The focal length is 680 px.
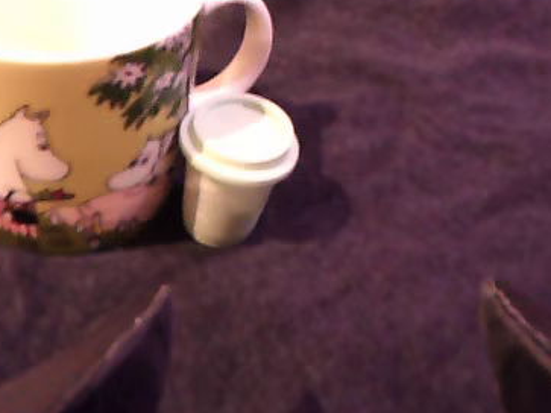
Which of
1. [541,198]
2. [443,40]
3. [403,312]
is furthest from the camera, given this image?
[443,40]

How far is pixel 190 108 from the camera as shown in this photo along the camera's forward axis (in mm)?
221

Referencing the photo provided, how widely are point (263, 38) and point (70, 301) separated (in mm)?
109

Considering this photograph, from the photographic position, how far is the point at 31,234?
0.696 feet

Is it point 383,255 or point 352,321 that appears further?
point 383,255

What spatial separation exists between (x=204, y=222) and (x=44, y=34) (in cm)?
8.0

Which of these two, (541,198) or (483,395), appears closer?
(483,395)

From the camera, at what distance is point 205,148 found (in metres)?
0.201

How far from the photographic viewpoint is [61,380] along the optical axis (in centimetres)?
9.5

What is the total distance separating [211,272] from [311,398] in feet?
0.164

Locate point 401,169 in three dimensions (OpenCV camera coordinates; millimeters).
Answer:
(48, -14, 261)

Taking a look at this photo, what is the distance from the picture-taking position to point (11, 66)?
16.4cm

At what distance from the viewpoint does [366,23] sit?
1.112ft

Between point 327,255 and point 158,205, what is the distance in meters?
0.058

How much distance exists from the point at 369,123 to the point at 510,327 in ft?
0.580

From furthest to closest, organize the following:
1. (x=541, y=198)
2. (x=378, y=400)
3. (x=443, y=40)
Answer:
(x=443, y=40), (x=541, y=198), (x=378, y=400)

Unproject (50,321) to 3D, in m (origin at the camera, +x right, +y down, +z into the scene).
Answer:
(-0.062, 0.032, 0.197)

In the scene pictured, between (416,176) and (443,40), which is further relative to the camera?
(443,40)

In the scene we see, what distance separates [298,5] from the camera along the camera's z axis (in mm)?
342

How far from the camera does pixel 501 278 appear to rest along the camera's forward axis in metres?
0.229

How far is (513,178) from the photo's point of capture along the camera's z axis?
265 mm

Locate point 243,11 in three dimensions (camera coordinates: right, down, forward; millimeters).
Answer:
(-15, -92, 318)

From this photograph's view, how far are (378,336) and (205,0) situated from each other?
0.116m
